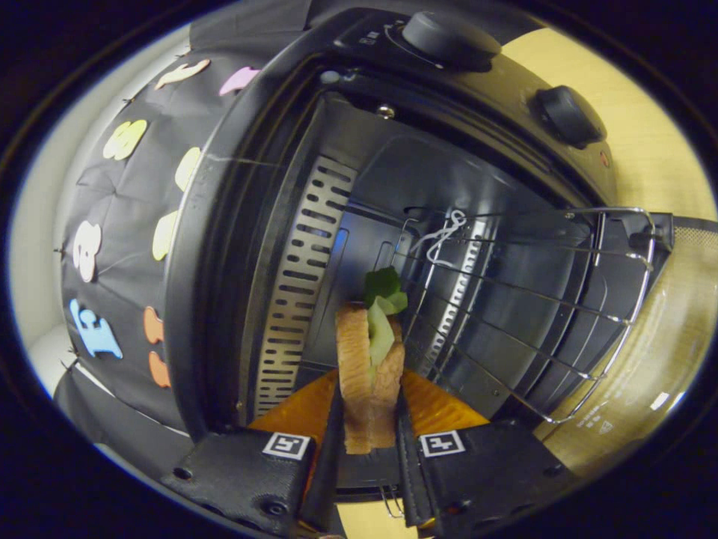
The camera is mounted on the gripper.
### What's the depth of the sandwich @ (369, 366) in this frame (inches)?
4.2 in

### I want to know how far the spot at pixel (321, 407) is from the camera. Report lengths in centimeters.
9.0 cm

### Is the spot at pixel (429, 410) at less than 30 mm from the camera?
no

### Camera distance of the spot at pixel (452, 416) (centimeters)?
7.5 cm

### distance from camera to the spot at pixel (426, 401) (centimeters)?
9.0 cm

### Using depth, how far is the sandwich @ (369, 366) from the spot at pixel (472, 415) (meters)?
0.056 m

